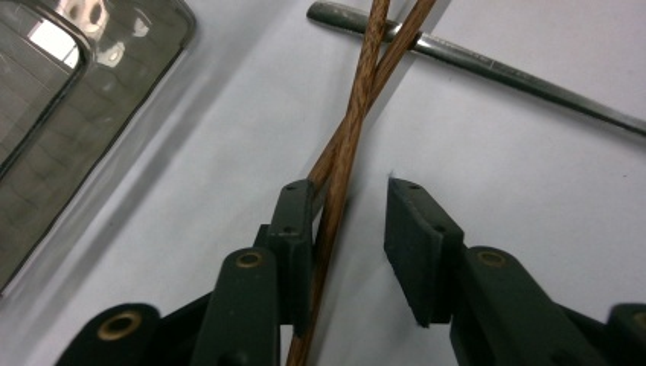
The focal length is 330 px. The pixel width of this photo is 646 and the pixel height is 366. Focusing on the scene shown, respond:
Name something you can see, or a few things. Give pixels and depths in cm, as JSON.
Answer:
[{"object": "chopsticks", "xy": [358, 98], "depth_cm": 11.4}]

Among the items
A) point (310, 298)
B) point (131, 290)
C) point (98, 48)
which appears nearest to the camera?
point (310, 298)

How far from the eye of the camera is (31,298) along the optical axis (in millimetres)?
130

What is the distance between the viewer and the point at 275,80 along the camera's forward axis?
12.8cm

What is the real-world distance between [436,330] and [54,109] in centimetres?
14.0

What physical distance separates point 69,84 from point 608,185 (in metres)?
0.174

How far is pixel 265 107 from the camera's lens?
0.417 ft

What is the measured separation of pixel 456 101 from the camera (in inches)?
4.59

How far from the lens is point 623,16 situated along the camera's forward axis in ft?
0.369

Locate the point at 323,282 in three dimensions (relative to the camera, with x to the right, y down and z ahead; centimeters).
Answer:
(0.0, 3.4, 11.4)

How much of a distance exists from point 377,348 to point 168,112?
0.118 m

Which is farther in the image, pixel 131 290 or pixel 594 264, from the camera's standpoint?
pixel 131 290

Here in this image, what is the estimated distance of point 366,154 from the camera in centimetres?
11.9

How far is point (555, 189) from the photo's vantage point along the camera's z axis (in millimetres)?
108

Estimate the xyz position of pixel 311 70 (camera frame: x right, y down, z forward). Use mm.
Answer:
(-4, -43, 126)

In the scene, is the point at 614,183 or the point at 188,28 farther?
the point at 188,28

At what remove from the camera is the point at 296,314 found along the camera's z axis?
75 millimetres

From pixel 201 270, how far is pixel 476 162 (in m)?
0.105
